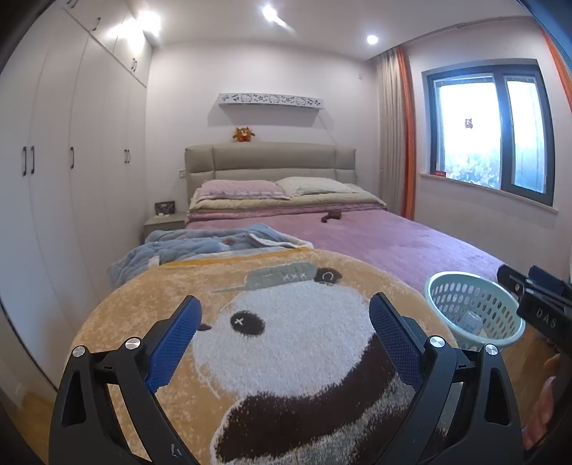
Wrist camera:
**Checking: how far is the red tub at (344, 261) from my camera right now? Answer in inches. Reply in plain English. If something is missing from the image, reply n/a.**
n/a

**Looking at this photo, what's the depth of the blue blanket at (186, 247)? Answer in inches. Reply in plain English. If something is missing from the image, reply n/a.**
Looks like 25.3 inches.

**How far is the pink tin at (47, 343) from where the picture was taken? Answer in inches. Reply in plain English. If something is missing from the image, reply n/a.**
n/a

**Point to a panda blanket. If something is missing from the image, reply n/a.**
(286, 343)

